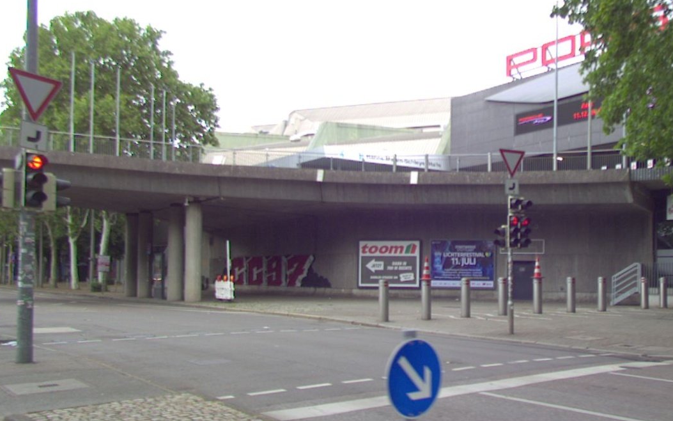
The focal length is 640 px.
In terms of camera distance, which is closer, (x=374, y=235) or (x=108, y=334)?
(x=108, y=334)

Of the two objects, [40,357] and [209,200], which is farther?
[209,200]

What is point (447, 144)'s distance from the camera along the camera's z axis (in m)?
60.2

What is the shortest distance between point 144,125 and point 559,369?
4666cm

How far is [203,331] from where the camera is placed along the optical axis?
56.1 ft

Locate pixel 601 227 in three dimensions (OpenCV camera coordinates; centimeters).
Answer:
(1405, 82, 3234)

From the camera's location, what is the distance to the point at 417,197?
3201 centimetres

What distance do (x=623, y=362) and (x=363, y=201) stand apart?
73.7ft

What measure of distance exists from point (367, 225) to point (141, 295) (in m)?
14.3

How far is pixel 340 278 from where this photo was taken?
125 feet

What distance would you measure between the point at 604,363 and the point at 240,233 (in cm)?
4071

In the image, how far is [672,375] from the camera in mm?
9105

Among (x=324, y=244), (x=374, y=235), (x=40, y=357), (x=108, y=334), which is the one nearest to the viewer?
(x=40, y=357)

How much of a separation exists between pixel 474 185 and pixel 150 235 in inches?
818

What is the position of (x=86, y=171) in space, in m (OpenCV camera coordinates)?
(-11.39, -1.64, 31.67)

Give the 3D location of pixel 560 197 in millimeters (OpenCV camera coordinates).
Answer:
(10634, -653, 29221)

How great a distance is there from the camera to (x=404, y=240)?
36066 mm

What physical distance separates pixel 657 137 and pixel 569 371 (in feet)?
40.6

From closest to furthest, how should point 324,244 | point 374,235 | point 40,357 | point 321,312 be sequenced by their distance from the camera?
point 40,357 → point 321,312 → point 374,235 → point 324,244

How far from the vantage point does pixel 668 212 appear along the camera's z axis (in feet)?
92.0

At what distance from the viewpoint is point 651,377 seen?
8925 mm

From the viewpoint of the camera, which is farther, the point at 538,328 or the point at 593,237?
the point at 593,237

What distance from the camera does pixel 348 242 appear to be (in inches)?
1491
